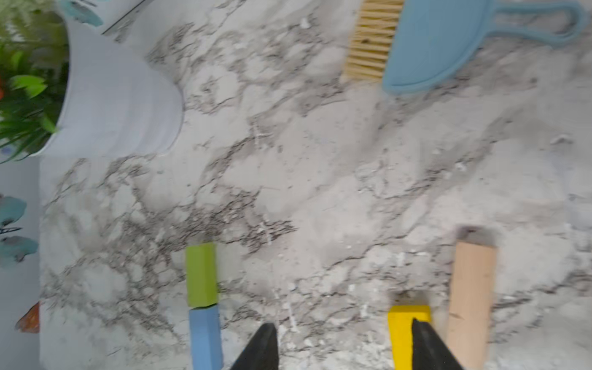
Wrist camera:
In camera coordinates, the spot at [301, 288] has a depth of 10.4 in.
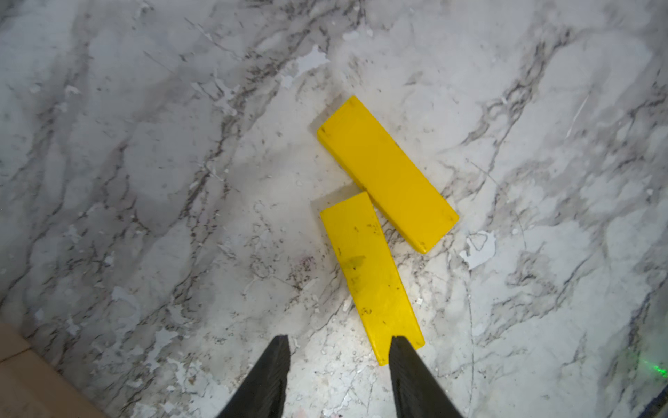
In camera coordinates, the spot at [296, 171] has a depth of 5.8 in.
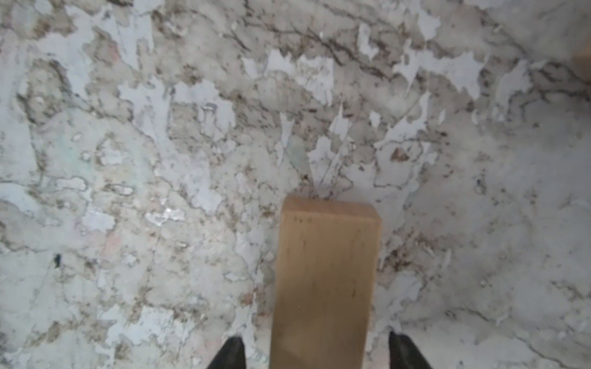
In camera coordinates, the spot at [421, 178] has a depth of 4.1 in.
